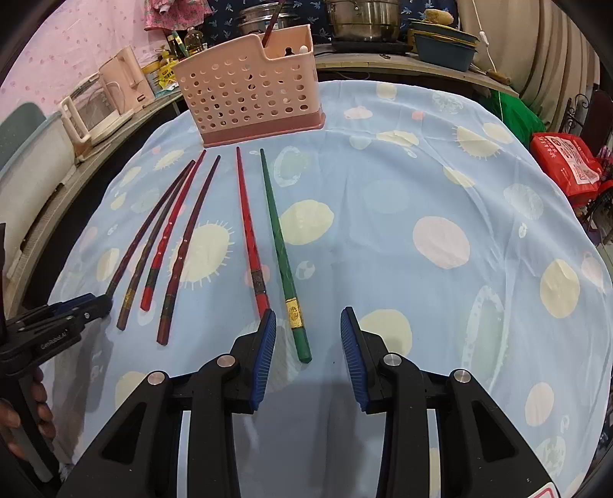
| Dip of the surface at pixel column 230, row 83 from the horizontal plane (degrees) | 89 deg |
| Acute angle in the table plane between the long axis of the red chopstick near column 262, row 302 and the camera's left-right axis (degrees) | 78 deg |
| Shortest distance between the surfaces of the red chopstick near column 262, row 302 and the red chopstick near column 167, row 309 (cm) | 1.4 cm |
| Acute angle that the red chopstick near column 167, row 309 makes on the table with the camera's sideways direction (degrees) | 76 deg |
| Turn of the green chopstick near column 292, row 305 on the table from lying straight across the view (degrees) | 78 deg |
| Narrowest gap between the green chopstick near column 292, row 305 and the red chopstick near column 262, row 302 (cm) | 1.1 cm |
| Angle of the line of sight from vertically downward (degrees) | 37 deg |
